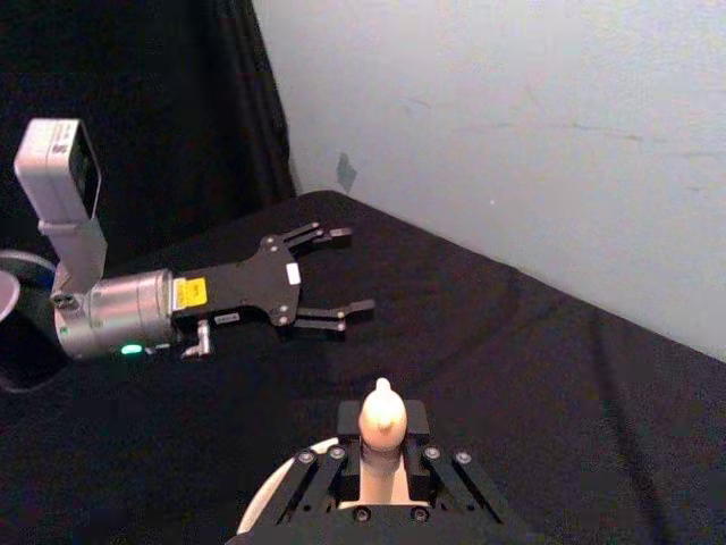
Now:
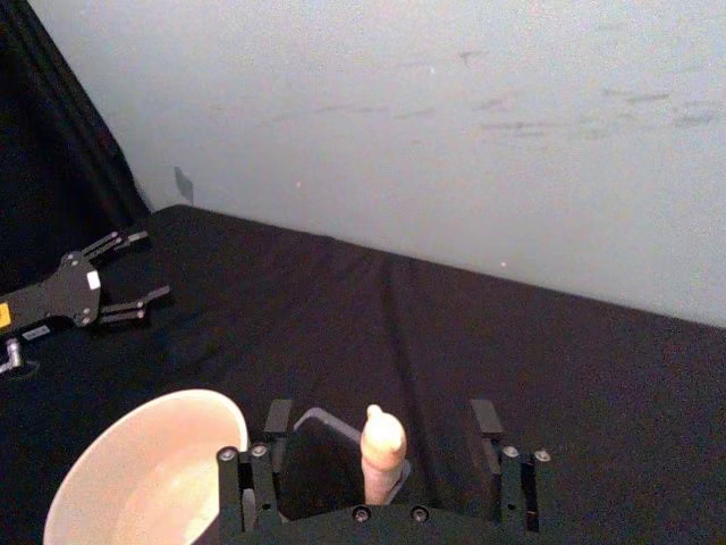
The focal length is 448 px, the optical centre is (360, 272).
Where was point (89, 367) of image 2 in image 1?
[246, 352]
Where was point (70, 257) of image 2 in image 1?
[270, 240]
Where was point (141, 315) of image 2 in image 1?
[341, 327]
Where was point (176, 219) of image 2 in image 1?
[331, 208]
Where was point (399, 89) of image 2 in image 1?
[699, 119]
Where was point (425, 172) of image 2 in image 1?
[692, 224]
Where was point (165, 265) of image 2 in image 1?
[321, 256]
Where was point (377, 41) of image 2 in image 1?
[689, 56]
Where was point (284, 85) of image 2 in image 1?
[519, 91]
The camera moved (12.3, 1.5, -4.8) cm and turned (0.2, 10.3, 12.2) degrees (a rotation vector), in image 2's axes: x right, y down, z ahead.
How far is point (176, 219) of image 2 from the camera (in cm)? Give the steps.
In image 1: (331, 208)
Lens distortion: small
Without the rotation = (331, 208) rotated by (-0.2, -10.3, -12.2) degrees = (236, 224)
Disparity in x = 236 - 176 = 60 px
Pixels from centre = 236 - 360 = -124 px
Depth = (focal length × move right - pixels from centre × move ahead) / disparity = (448 × 12.3 - (-124) × (-4.8)) / 60 = (5510.4 - 595.2) / 60 = 4915.2 / 60 = 81.9 cm
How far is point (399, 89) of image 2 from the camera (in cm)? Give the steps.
In image 1: (699, 119)
Lens distortion: small
Without the rotation = (699, 119) rotated by (-0.2, -10.3, -12.2) degrees = (553, 83)
Disparity in x = 553 - 399 = 154 px
Pixels from centre = 553 - 360 = 193 px
Depth = (focal length × move right - pixels from centre × move ahead) / disparity = (448 × 12.3 - 193 × (-4.8)) / 154 = (5510.4 - (-926.4)) / 154 = 6436.8 / 154 = 41.8 cm
